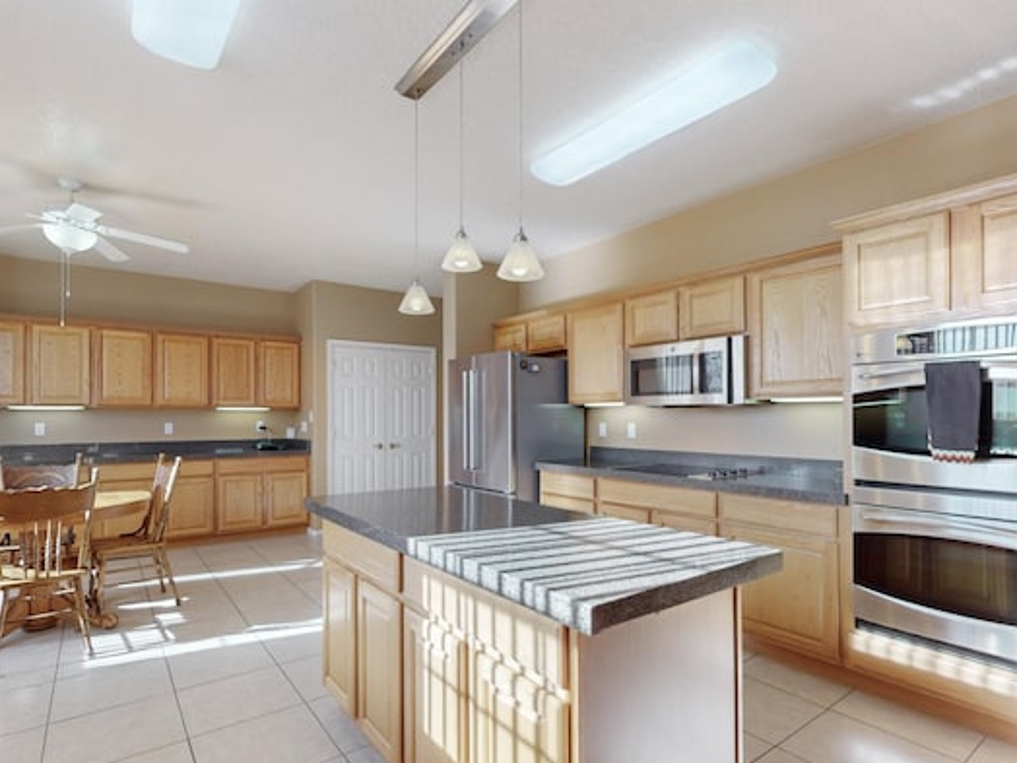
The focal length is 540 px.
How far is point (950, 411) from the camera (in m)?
2.135
